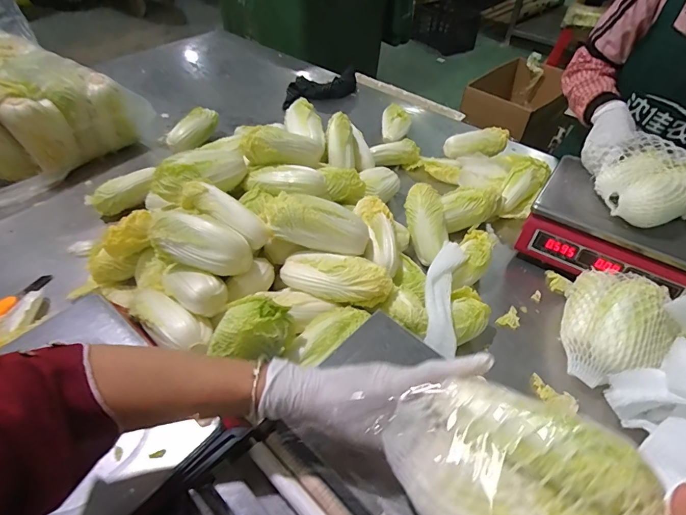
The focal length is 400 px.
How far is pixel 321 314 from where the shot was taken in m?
0.55

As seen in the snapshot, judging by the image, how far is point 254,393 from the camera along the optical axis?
0.33m

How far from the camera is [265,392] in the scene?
1.083 ft

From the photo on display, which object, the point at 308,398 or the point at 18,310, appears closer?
the point at 308,398

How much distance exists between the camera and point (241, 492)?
1.163 ft

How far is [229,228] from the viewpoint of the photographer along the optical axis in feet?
1.90

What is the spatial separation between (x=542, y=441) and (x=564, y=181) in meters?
0.74

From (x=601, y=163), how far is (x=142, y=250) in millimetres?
847

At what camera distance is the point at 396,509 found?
34.5 centimetres

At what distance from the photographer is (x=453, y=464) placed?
0.946 ft

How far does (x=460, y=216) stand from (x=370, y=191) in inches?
7.44

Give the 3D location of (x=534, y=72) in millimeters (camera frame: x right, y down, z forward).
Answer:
(983, -949, 2038)

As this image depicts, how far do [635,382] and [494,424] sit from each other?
1.262ft

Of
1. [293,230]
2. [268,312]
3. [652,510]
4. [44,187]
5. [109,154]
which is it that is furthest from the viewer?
[109,154]

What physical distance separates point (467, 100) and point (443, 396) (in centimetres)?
186.4

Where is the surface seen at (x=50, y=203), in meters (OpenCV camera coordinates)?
(-0.673, -0.125, 0.913)

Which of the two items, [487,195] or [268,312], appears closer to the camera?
[268,312]

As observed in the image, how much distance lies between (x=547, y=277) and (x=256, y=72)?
1.04 m

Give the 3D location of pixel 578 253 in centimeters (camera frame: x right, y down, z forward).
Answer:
(42.5, -0.7, 71.6)

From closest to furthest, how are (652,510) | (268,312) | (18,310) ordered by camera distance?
(652,510) < (268,312) < (18,310)

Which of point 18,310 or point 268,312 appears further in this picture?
point 18,310

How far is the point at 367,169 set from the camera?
2.862 ft

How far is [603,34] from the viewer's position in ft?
2.85
